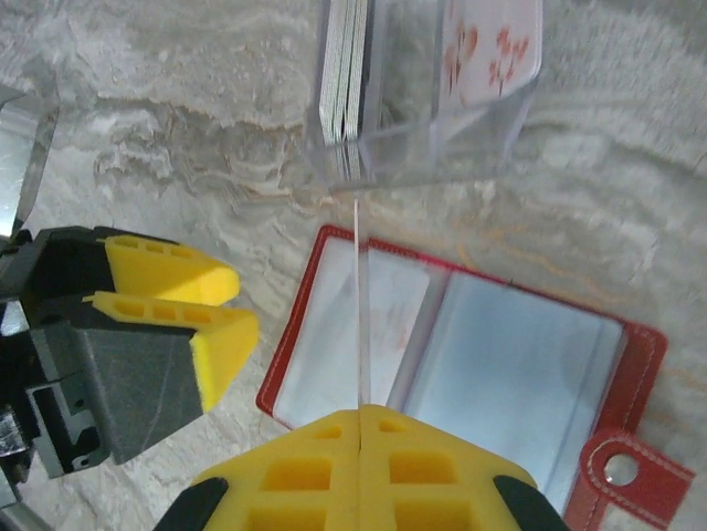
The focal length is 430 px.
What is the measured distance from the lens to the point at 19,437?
0.133 meters

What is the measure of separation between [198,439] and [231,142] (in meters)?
0.186

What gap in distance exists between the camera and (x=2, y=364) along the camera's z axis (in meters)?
0.140

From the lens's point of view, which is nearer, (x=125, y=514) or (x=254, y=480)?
(x=254, y=480)

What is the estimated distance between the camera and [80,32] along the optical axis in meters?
0.408

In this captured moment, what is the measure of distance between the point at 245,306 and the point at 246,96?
137 millimetres

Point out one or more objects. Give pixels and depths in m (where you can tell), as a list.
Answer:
- tabletop (166, 133): 0.317 m
- card holder (464, 371): 0.171 m
- clear box (442, 122)
- single credit card (358, 299)

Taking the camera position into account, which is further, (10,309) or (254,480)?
(10,309)

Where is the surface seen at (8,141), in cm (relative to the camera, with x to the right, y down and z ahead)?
(-10.2, -3.7, 12.6)

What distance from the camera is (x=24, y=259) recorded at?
162 millimetres

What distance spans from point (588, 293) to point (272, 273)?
0.160m

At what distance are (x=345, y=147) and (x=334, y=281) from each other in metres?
0.074

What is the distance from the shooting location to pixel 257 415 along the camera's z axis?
238 millimetres

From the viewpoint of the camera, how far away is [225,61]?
0.295 m

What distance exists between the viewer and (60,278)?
185 mm

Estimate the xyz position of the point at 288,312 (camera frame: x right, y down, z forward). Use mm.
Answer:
(-36, 25, 237)

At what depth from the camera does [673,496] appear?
0.428 ft

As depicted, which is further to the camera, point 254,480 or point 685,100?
point 685,100
